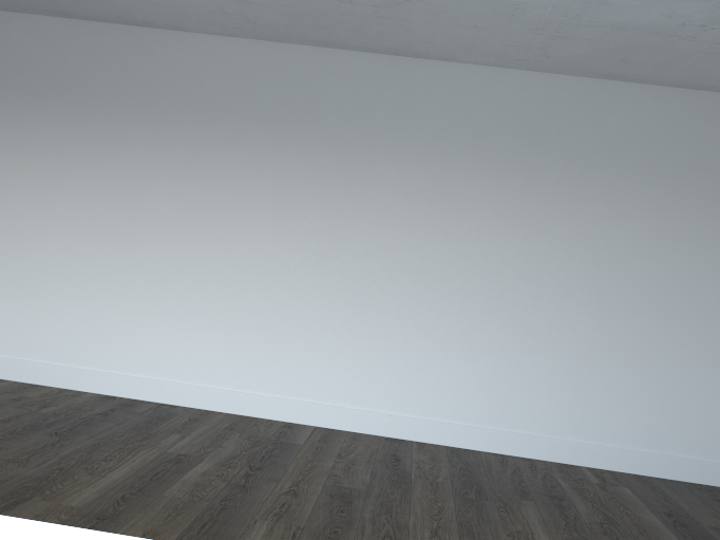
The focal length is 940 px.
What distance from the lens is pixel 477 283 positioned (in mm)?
7917

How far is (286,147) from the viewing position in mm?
8031

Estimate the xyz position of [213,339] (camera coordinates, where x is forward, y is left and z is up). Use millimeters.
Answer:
(8061, 1256, -596)

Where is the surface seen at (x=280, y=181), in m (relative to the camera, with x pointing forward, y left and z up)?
(8.04, 0.69, 0.77)

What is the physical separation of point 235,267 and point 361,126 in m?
1.63

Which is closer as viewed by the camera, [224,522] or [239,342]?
[224,522]

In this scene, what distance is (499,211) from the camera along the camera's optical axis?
26.0 ft

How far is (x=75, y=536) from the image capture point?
96.3 inches

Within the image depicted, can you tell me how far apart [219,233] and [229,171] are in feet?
1.77

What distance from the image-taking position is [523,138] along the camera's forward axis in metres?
7.91

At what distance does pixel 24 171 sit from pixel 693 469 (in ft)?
20.4

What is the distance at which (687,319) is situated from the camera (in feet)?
25.6

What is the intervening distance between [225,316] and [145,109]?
6.38 feet

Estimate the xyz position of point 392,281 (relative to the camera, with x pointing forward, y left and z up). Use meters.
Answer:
(7.97, -0.27, -0.10)

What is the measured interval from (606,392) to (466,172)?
2.16 metres

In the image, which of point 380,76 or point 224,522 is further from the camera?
point 380,76

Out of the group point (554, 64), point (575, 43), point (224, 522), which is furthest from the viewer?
point (554, 64)

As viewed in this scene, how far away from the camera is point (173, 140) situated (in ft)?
26.6

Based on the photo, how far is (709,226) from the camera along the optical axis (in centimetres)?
780

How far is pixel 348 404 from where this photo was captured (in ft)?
26.2

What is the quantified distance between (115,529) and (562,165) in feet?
16.2

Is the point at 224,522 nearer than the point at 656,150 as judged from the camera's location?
Yes

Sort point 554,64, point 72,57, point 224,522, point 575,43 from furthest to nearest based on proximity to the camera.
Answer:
point 72,57 → point 554,64 → point 575,43 → point 224,522
